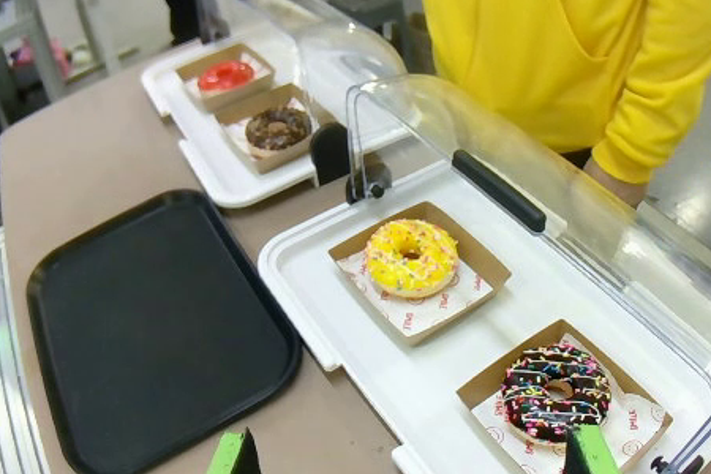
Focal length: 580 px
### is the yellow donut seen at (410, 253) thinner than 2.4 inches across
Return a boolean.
false

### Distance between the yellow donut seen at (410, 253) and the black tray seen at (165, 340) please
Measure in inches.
11.1 inches

